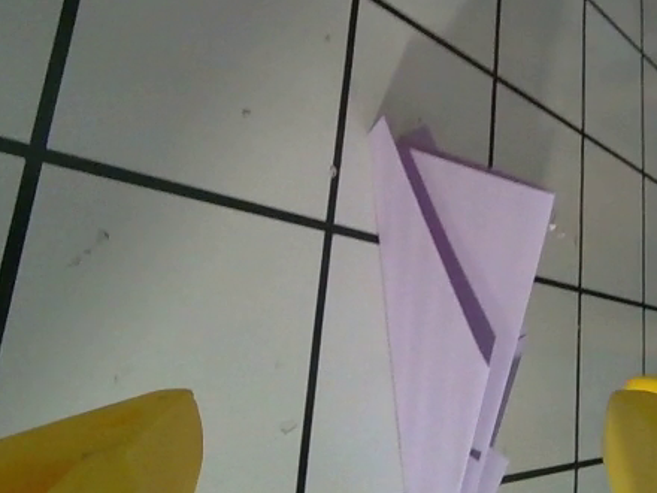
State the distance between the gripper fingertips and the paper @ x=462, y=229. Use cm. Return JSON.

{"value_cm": 12.7}

